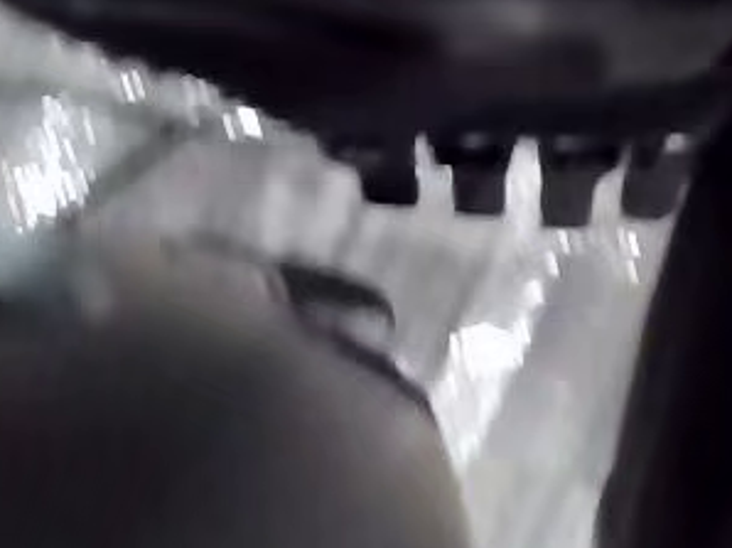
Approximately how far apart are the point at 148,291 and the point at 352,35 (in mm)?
30

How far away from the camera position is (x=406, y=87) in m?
0.056

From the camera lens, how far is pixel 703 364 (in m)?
0.048

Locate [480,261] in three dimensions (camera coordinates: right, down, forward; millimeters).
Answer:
(100, -11, 639)

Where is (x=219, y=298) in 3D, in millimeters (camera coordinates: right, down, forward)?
(-13, 2, 71)

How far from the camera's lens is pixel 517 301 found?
2.086 feet

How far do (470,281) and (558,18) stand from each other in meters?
0.599

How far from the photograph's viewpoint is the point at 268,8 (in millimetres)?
51

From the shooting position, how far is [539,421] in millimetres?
639

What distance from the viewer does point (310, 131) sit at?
68 mm

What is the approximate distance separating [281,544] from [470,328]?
59.1cm

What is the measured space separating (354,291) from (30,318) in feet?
0.200

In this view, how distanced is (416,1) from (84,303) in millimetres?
37

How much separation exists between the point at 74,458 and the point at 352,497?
0.071ft

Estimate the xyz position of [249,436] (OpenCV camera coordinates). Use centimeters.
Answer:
(-0.9, 1.3, 6.4)

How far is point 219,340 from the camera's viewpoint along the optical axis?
6.8cm

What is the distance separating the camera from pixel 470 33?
0.162 feet

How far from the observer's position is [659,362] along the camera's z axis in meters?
0.055
